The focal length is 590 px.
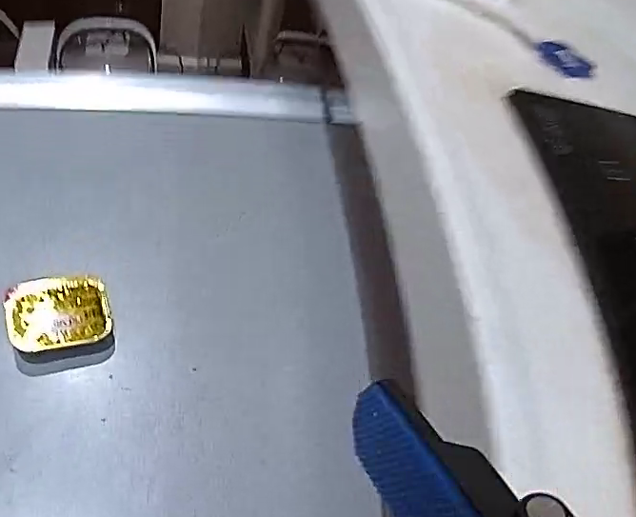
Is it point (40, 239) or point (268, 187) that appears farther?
point (268, 187)

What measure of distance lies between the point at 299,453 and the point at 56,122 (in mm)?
244

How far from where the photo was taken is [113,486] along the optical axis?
0.743 feet

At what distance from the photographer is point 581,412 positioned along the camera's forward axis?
0.165m

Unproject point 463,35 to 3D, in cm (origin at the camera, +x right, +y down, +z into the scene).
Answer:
(7.8, -10.5, 27.2)

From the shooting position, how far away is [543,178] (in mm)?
222

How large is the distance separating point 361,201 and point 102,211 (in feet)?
0.501

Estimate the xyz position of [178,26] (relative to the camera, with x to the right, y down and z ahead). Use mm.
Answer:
(-312, -559, 1307)

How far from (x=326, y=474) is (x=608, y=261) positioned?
0.151m

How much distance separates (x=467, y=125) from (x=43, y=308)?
0.202 metres

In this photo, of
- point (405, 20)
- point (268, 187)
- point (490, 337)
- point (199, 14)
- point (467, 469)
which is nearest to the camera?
point (467, 469)

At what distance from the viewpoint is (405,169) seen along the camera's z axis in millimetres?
219

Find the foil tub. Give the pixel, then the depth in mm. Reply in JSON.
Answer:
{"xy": [59, 314], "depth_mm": 248}

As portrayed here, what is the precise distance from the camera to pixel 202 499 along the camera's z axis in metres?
0.235

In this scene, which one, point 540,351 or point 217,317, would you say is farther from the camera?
point 217,317

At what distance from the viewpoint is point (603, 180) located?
0.757ft

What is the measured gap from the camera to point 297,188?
1.142 feet

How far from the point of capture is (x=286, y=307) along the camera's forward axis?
301mm
